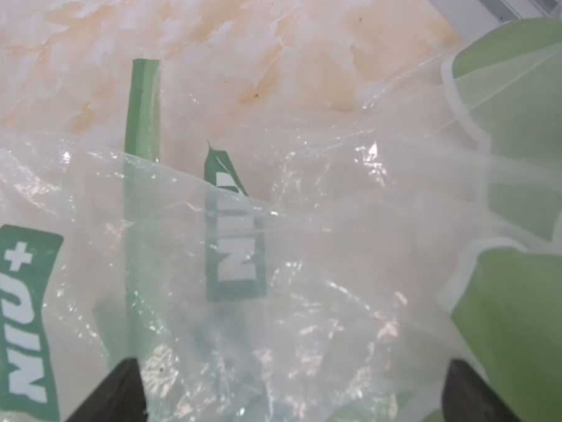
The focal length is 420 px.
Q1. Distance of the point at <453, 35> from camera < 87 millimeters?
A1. No

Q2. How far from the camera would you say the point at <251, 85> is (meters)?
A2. Approx. 0.217 meters

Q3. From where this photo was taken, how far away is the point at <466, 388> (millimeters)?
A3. Approx. 88 millimeters

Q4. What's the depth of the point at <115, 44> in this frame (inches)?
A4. Approx. 9.6 inches

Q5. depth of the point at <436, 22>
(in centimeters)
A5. Approx. 19.6 centimeters

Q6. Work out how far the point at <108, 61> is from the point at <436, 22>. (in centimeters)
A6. Approx. 18.7 centimeters

